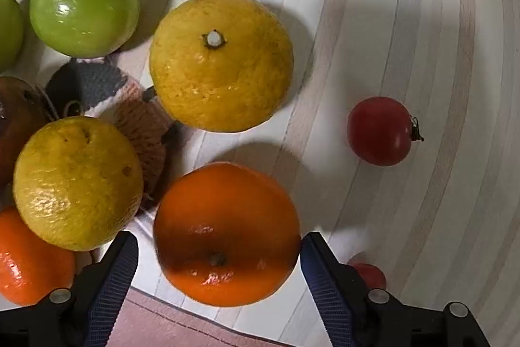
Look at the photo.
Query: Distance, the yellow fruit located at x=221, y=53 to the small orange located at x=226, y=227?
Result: 5.6 centimetres
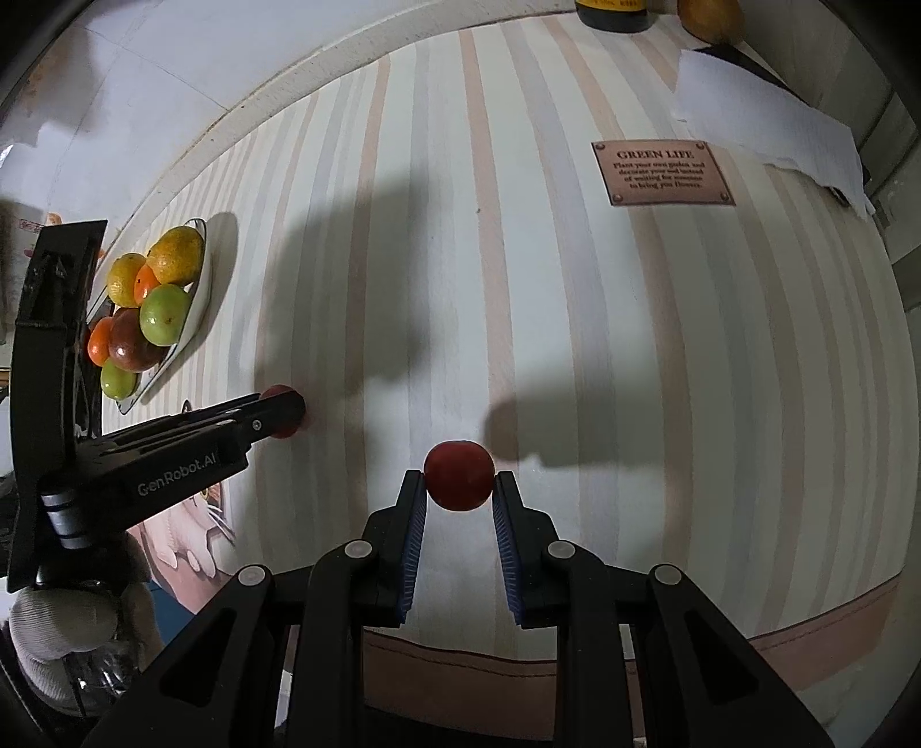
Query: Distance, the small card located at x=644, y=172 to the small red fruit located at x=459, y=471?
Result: 17.7 centimetres
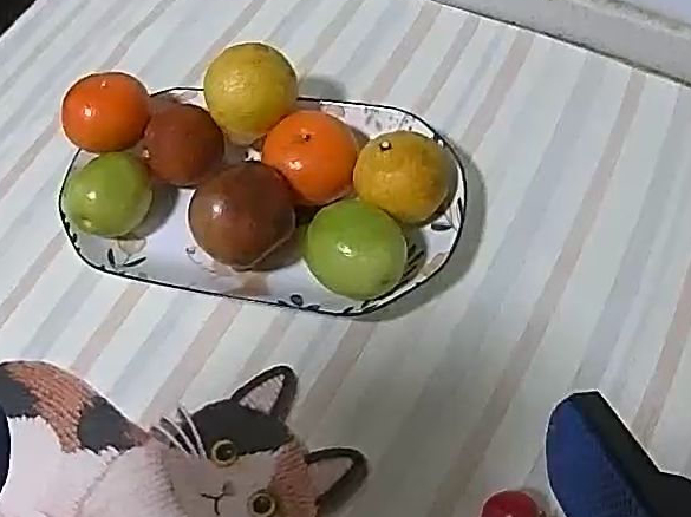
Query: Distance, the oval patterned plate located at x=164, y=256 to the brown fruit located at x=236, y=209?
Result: 8.2 centimetres
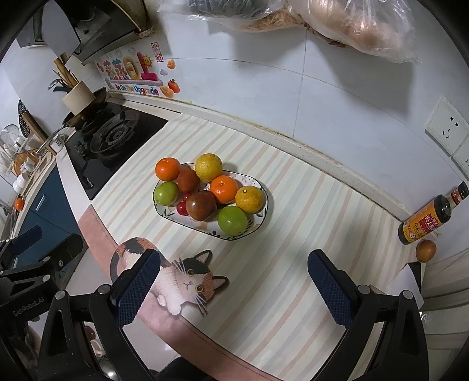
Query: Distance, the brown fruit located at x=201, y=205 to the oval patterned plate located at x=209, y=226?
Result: 5.6 centimetres
